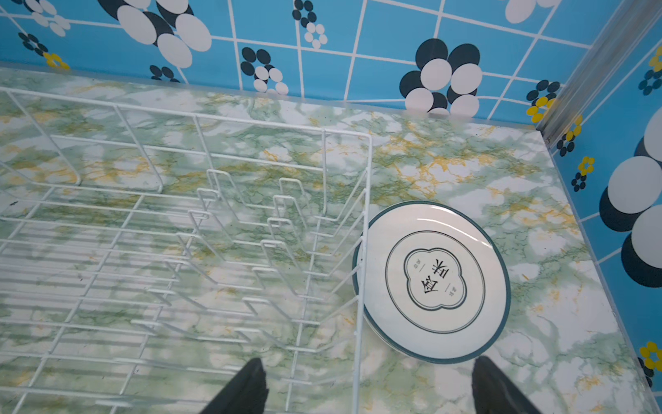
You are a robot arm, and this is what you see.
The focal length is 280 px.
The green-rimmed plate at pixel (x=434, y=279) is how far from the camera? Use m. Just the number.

0.309

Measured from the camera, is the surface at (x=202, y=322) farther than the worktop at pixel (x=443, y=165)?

No.

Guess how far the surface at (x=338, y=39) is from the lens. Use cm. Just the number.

47.7

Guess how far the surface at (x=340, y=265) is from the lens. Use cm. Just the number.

35.4

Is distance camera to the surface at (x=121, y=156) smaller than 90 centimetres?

Yes.

